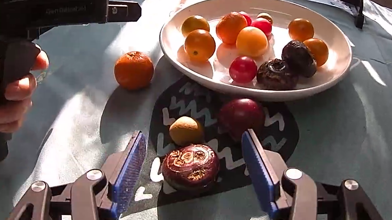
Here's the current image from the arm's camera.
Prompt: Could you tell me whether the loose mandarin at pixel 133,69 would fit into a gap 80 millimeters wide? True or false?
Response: true

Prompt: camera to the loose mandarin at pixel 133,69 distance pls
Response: The loose mandarin at pixel 133,69 sits about 214 millimeters away.

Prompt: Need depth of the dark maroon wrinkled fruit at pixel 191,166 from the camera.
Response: I'd say 134 millimeters.

